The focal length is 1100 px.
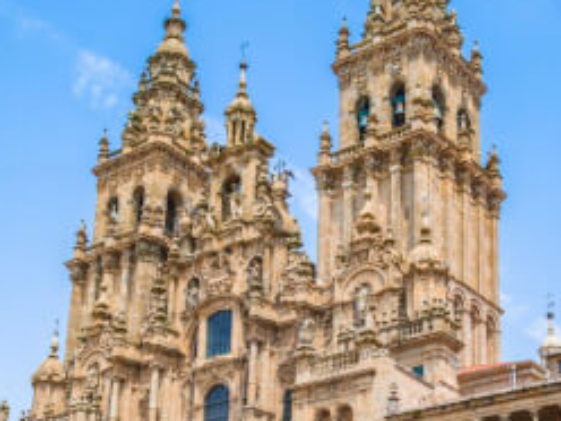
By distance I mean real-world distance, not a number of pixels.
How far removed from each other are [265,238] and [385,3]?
14.2 m

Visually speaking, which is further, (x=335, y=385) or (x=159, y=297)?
(x=159, y=297)

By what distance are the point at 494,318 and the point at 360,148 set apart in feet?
33.4

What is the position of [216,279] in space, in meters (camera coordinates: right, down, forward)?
(-3.09, 3.33, 52.98)

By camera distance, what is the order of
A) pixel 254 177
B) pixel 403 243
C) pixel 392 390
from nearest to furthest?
pixel 392 390 < pixel 403 243 < pixel 254 177

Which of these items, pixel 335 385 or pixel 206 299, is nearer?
pixel 335 385

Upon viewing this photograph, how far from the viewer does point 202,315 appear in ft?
174

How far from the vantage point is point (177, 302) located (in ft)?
182

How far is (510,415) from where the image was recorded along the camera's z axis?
35.0m

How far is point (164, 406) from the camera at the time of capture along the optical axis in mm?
51419

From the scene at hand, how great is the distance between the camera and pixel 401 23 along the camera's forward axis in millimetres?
54561

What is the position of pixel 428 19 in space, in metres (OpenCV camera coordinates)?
(7.30, -9.37, 54.46)

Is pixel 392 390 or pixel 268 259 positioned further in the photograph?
pixel 268 259

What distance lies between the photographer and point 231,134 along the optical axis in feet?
197

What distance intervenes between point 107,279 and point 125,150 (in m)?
8.47

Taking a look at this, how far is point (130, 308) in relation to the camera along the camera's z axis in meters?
59.8

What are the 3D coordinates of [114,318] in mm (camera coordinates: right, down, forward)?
(-8736, 5669, 58009)

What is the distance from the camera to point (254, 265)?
52548 mm

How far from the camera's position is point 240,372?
49791 millimetres

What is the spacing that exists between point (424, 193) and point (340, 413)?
45.1 feet

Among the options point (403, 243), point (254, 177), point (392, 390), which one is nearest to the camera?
point (392, 390)

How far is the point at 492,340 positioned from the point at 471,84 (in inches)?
558

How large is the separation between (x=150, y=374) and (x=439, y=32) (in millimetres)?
22030
